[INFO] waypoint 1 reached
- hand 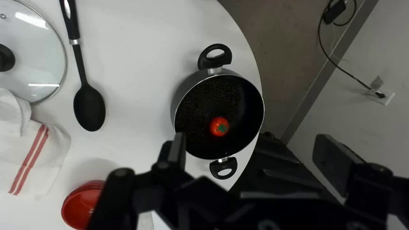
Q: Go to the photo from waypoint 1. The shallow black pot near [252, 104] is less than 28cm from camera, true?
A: no
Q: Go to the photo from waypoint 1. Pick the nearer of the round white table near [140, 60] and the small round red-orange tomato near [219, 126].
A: the round white table
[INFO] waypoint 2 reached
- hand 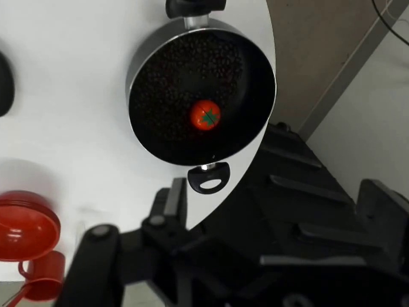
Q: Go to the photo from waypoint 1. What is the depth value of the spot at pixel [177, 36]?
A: ~59.0cm
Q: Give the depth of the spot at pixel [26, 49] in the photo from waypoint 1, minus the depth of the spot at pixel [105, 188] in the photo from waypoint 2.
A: -16.2cm
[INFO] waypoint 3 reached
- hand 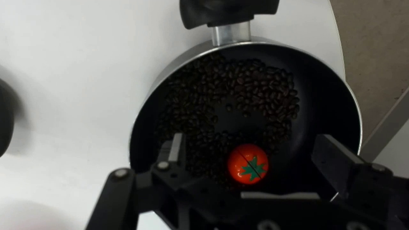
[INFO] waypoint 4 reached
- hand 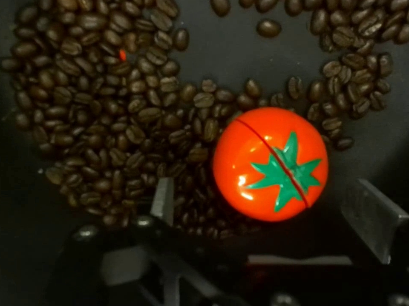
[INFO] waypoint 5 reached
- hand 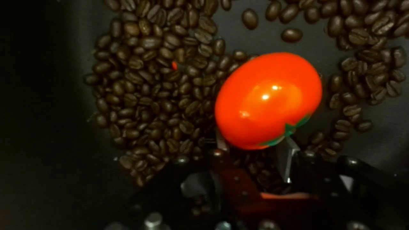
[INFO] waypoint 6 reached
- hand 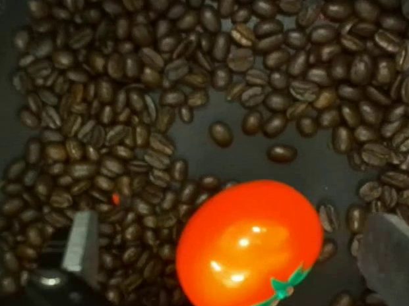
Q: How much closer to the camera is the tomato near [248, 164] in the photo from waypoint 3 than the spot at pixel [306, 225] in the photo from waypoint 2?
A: 65.6cm
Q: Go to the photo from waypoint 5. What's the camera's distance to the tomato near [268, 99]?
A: ~11.3cm
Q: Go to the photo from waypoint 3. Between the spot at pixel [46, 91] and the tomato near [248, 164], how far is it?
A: ~29.5cm
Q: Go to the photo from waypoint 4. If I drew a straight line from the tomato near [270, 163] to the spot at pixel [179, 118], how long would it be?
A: ~5.9cm
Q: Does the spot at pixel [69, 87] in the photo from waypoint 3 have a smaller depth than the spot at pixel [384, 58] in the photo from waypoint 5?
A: no
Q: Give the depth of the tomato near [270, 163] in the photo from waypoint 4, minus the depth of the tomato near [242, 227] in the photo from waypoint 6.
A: -2.4cm
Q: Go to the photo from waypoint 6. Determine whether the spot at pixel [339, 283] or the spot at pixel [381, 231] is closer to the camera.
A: the spot at pixel [381, 231]
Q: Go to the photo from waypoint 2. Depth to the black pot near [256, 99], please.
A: ~60.8cm
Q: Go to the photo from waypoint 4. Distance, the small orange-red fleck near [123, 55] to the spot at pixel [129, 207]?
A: ~8.9cm
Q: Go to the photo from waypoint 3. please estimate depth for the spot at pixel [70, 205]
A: ~40.0cm
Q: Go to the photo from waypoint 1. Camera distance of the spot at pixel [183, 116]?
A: ~67.7cm
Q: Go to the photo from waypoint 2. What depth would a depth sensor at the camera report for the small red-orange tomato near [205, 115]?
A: ~59.0cm
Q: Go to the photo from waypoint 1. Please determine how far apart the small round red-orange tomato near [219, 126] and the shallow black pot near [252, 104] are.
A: ~12.1cm
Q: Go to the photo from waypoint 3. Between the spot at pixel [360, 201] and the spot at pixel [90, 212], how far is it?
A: ~43.4cm
